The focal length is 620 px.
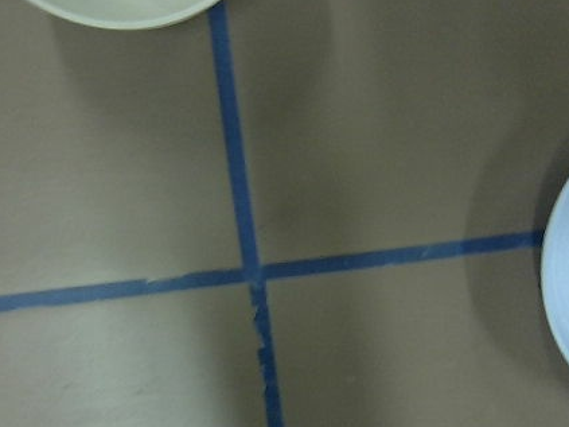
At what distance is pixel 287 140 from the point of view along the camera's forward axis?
0.365 metres

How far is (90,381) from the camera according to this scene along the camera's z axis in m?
0.364

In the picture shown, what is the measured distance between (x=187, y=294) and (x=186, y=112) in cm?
10.6

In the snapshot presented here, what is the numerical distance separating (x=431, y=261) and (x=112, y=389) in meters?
0.207

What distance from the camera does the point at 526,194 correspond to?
0.383 meters

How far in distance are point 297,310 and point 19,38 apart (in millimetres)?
221

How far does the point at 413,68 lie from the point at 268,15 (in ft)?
0.291

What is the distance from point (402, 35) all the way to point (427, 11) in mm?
19

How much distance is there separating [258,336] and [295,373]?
0.033 m

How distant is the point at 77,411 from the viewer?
36.5cm

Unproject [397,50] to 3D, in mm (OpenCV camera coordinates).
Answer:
(65, -93, 367)

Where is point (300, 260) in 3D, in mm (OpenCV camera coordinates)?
(10, 28, 371)

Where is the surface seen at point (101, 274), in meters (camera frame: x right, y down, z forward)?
(-0.107, 0.035, 0.360)

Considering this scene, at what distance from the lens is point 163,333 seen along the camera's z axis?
1.202ft

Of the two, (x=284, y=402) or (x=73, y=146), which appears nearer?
(x=73, y=146)

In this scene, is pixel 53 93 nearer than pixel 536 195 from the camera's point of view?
Yes

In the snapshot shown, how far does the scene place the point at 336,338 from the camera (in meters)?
0.377

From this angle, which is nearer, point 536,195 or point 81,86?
point 81,86

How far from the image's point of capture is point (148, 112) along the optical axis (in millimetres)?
356

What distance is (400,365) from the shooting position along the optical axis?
383mm

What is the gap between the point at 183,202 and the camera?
36.2 cm
